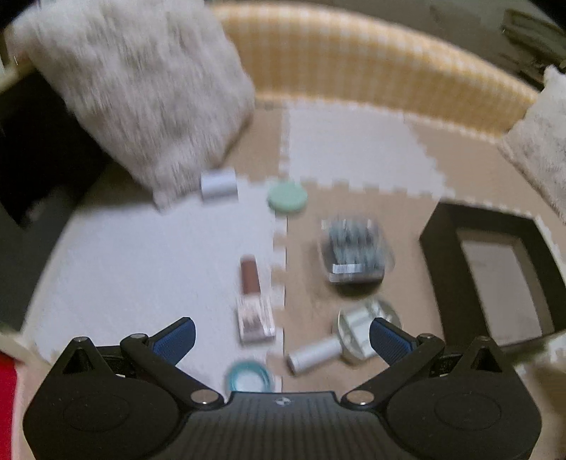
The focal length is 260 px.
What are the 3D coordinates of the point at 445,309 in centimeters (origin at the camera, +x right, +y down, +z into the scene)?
(17.2, 5.5, 23.5)

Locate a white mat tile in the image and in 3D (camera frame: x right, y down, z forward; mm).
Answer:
[142,255], at (-167, -3, 282)

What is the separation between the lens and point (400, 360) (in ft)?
0.25

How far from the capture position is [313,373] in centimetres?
21.8

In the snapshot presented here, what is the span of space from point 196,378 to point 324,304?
0.14 metres

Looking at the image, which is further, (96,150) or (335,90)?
(335,90)

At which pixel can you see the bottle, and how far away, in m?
[255,304], 0.233 m

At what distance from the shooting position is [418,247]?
0.30m

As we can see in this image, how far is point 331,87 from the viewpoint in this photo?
49.1 centimetres

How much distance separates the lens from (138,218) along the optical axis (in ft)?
1.03

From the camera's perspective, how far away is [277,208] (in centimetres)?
31.9

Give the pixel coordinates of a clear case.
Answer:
[354, 251]

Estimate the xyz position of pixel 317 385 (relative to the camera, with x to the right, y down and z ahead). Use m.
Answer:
(0.031, 0.113, 0.212)

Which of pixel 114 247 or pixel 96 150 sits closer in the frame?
pixel 114 247

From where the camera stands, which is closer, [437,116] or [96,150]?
[96,150]

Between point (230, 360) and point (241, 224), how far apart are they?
0.16m

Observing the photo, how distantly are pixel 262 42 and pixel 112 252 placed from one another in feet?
1.54

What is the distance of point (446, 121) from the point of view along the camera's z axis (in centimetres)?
51.3

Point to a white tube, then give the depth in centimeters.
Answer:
(313, 355), 21.0 centimeters

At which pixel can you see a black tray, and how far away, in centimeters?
(495,276), 27.4 centimeters

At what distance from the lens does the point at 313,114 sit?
0.50 metres

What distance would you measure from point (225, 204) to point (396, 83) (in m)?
0.47
